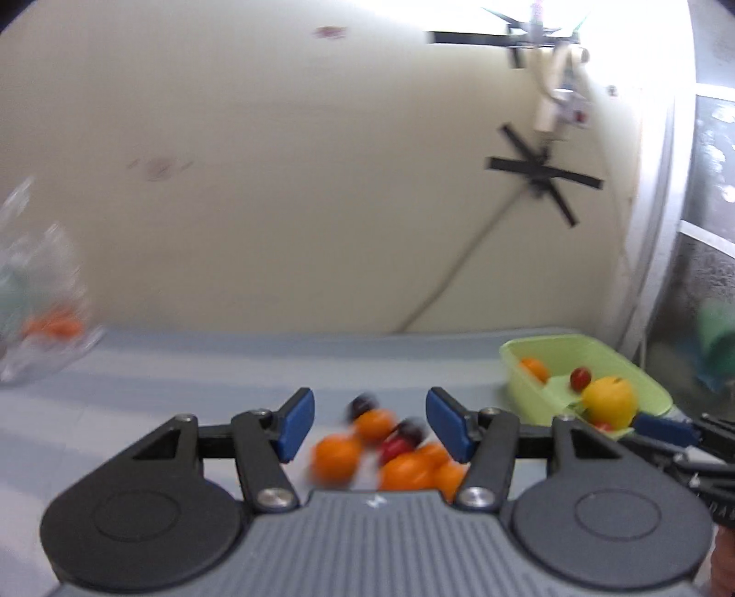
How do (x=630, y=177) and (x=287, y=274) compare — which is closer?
(x=287, y=274)

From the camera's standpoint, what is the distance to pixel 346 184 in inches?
15.17

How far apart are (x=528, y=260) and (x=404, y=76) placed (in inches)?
12.58

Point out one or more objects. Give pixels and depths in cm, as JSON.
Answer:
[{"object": "red fruit", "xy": [580, 378], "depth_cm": 35.7}, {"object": "yellow fruit", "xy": [609, 400], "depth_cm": 27.5}, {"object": "light green bin", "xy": [551, 349], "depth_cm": 38.6}]

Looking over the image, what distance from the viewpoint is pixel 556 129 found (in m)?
0.36

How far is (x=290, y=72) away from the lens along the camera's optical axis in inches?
12.19

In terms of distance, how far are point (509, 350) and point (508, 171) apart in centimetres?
24.4

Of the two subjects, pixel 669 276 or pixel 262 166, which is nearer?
pixel 262 166

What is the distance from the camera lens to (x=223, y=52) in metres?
0.28

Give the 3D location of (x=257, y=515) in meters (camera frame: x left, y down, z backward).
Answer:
(0.023, 0.039, -0.056)

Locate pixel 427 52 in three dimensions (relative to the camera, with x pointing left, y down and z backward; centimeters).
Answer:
(-6.3, -32.3, -32.5)

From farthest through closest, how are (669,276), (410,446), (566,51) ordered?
(669,276) > (566,51) > (410,446)

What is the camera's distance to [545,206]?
1.479 ft

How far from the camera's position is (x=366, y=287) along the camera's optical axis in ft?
1.48

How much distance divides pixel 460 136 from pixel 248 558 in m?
0.45

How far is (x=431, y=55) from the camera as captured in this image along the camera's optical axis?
0.33 metres

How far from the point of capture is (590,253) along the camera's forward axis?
0.51 metres

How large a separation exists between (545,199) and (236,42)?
470 millimetres
